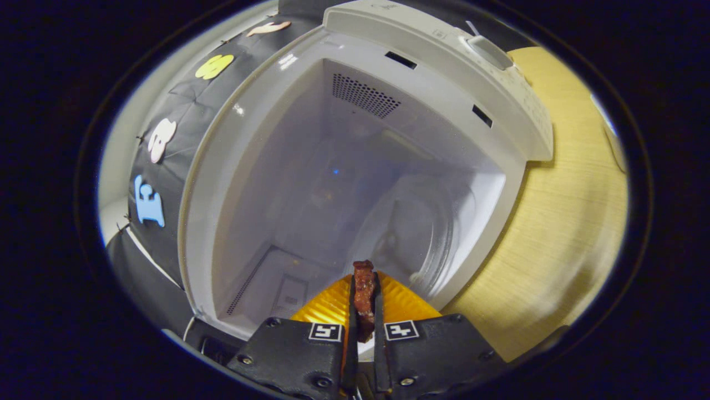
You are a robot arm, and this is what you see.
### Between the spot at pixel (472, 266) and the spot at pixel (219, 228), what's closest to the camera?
The spot at pixel (219, 228)

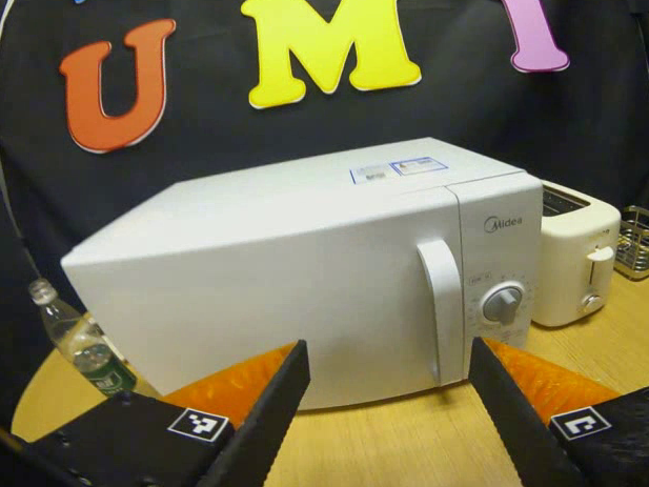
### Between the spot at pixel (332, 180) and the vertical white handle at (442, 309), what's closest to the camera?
The vertical white handle at (442, 309)

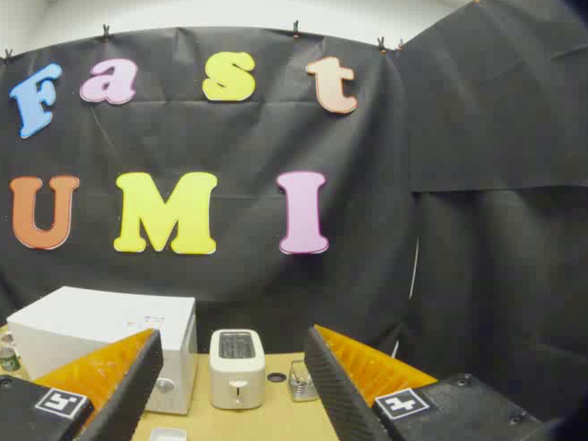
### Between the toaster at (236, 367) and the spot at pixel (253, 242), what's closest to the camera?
The toaster at (236, 367)

